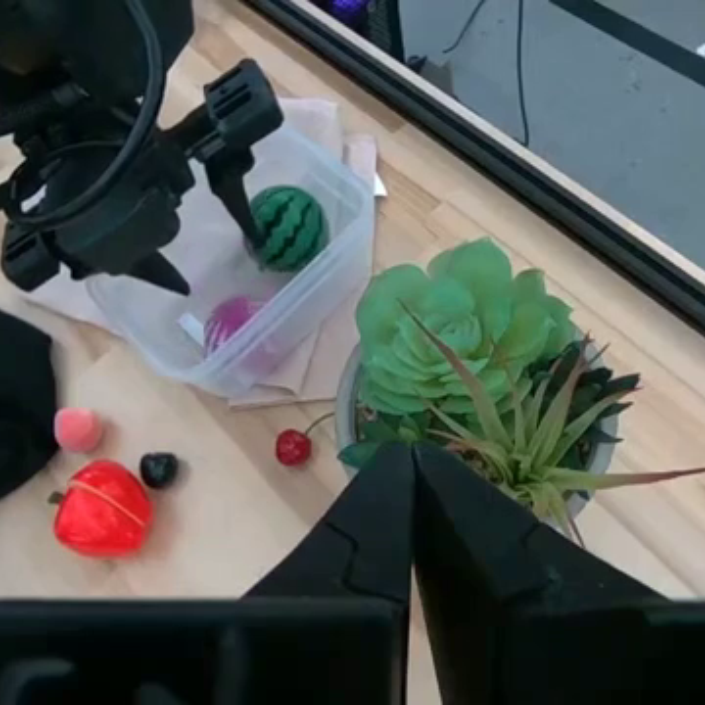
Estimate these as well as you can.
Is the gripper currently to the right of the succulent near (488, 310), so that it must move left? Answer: no
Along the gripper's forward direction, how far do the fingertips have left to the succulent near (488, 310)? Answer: approx. 17.5 centimetres
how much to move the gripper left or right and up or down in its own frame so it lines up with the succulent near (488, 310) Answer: 4.7 centimetres to the right / 2.3 centimetres down
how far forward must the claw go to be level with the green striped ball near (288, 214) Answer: approx. 34.0 centimetres
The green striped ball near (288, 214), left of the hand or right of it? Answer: left
